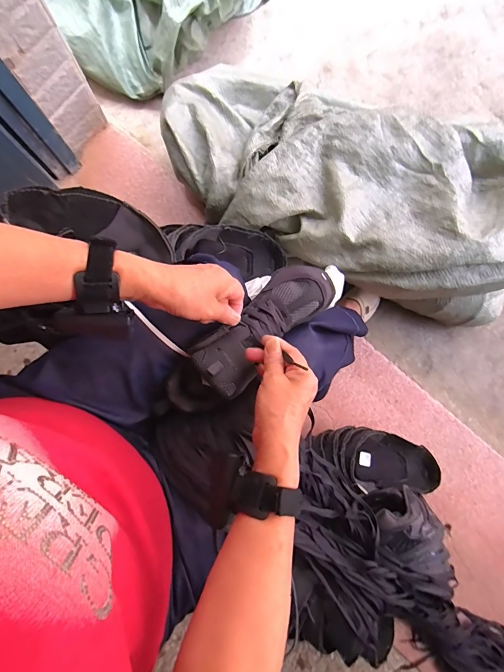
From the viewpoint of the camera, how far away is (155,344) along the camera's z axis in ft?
1.45

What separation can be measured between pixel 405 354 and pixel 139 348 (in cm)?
72.1

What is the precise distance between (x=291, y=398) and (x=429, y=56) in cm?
129.2

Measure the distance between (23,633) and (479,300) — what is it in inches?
35.52

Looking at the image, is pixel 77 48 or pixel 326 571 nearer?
pixel 326 571

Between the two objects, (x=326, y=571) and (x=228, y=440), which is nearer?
(x=228, y=440)

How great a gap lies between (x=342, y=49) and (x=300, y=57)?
0.14m

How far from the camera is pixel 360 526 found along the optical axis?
0.64m

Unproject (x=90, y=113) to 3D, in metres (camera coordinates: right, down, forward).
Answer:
(-0.409, -0.563, 0.907)

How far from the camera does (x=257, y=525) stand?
0.30 meters

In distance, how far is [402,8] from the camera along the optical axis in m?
1.12

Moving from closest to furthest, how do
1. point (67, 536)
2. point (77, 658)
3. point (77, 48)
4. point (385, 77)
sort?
point (77, 658), point (67, 536), point (77, 48), point (385, 77)

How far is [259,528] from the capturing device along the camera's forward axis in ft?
0.96

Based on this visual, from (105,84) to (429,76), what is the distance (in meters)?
0.96

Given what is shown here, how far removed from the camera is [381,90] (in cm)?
109.2

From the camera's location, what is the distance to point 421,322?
3.072ft

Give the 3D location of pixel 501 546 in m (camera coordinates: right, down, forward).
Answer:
(0.586, 0.494, 0.840)

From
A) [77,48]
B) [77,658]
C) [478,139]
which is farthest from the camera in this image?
[77,48]

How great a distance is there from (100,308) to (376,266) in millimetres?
539

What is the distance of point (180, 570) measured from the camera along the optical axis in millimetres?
391

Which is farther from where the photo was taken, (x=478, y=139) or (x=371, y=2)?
(x=371, y=2)

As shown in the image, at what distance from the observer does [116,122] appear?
101.2 centimetres

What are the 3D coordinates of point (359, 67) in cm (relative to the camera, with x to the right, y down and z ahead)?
(32.6, -81.8, 109.2)
